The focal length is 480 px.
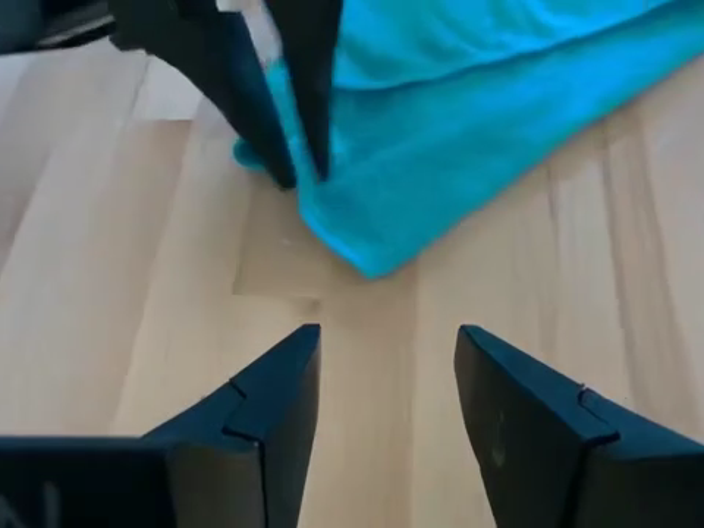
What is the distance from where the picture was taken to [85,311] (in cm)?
25.4

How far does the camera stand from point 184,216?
0.893 ft

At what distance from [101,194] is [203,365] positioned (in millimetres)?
132

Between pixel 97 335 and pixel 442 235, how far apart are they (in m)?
0.189

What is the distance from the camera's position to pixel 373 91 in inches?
10.76

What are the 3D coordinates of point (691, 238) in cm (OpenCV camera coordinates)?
(16.5, -1.2, 23.0)

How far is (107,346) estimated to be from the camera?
24.5cm

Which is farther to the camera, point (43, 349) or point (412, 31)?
point (412, 31)

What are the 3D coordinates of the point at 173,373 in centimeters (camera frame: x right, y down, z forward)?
(-8.9, 5.4, 23.4)

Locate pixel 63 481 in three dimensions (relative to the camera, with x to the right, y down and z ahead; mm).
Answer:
(-22, 16, 35)

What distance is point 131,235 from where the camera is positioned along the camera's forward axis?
271mm

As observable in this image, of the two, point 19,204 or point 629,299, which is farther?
point 19,204

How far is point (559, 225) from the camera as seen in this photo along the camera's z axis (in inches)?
9.48

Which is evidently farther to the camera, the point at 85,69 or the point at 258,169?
the point at 85,69

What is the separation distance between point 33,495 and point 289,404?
3.6 cm

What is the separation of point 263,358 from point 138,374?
0.182 metres

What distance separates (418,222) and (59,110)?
0.259m

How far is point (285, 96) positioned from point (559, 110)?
5.94 inches

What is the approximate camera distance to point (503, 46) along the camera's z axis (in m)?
0.271

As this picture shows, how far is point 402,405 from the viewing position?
8.45 inches

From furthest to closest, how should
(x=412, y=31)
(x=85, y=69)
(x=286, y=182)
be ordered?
(x=85, y=69)
(x=412, y=31)
(x=286, y=182)

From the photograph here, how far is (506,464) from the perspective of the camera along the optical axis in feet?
0.257

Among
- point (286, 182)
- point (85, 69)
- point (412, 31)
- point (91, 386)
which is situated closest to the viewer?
point (286, 182)
